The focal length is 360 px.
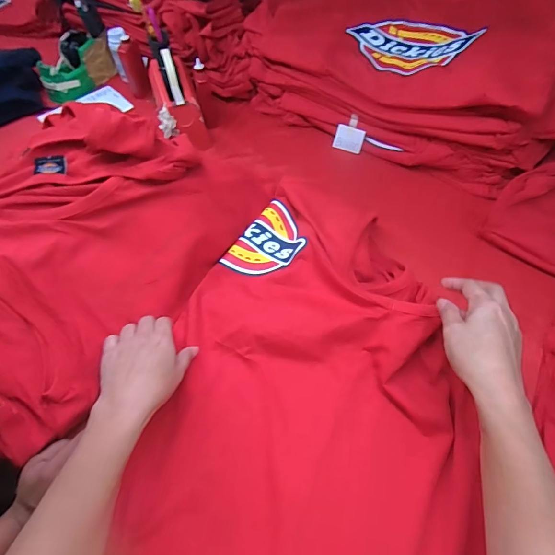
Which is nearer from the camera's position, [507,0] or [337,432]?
[337,432]

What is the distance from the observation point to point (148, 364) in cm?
36.6

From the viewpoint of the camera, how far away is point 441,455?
0.397 m

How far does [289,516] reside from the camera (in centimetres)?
38.1

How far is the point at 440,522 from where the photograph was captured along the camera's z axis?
1.207 ft

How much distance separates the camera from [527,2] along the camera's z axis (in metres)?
0.554

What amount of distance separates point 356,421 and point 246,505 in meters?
0.153

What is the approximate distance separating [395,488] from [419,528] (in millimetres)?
40

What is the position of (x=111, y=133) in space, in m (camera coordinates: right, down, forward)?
(-0.210, -0.182, 0.454)

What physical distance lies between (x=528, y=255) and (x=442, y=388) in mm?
285

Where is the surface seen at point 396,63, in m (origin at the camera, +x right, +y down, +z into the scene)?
(0.209, -0.377, 0.630)

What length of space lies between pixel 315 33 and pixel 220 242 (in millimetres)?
436

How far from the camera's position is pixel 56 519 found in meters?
0.290

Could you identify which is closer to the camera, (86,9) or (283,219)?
(283,219)

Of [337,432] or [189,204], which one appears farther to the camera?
[189,204]

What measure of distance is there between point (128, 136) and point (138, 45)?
41.9cm

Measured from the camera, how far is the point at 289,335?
1.524 ft

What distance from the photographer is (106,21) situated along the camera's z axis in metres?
0.804

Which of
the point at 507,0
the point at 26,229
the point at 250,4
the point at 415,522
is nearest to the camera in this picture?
the point at 415,522

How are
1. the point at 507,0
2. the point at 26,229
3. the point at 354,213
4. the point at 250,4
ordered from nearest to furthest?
the point at 26,229 → the point at 354,213 → the point at 507,0 → the point at 250,4

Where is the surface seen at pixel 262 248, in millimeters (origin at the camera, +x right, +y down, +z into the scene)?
(-23, -46, 556)

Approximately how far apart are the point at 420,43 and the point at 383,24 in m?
0.079

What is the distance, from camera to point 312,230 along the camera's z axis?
52.0 centimetres
